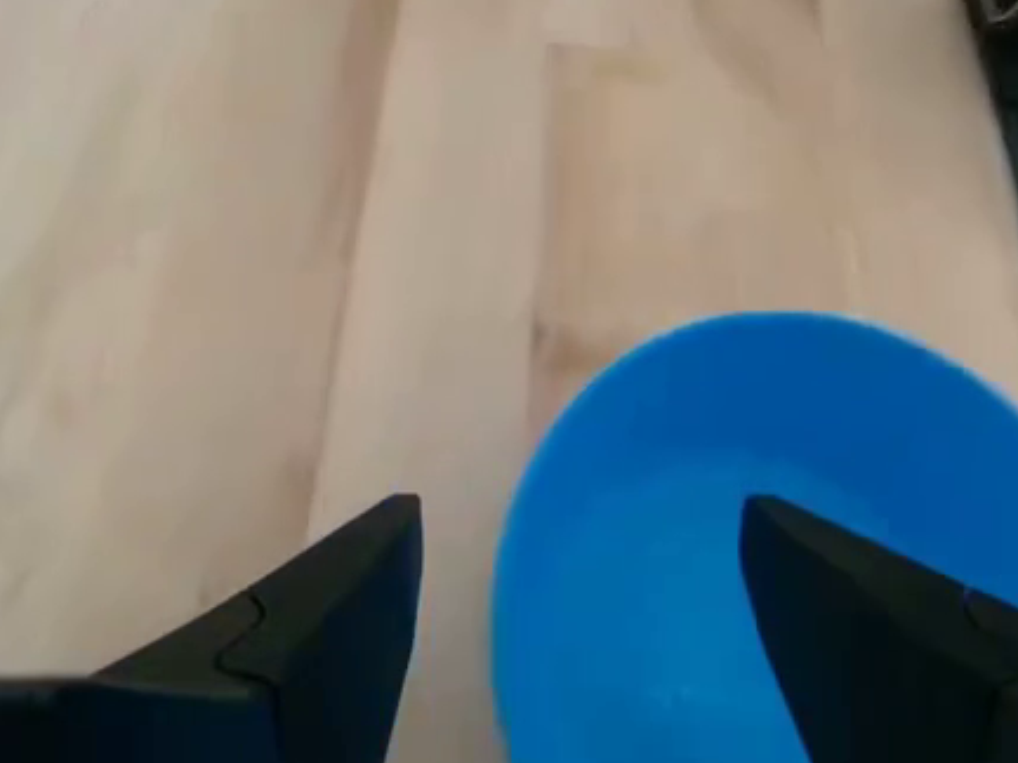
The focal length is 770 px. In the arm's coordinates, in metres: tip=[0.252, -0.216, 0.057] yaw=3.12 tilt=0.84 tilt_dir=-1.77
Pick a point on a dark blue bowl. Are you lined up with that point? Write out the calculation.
Dark blue bowl: at (790, 406)
Going straight down, the gripper lands at: (502, 626)
Error right in the picture ≈ 0.062 m
Error up in the picture ≈ 0.047 m
Picture right, in the arm's axes = (cos(yaw), sin(yaw)) = (cos(3.12), sin(3.12)) = (-1.000, 0.022)
Picture up, in the arm's axes = (-sin(yaw), cos(yaw)) = (-0.022, -1.000)
Move = error right × picture right + error up × picture up = 0.062 × (-1.000, 0.022) + 0.047 × (-0.022, -1.000) = (-0.063, -0.046) m
Target = tip + move = (0.252, -0.216) + (-0.063, -0.046) = (0.189, -0.262) m
Length of the move = √((-0.063)² + (-0.046)²) = 0.078 m
Lined up (within 0.02 m)? 0.078 ≥ 0.02, so no
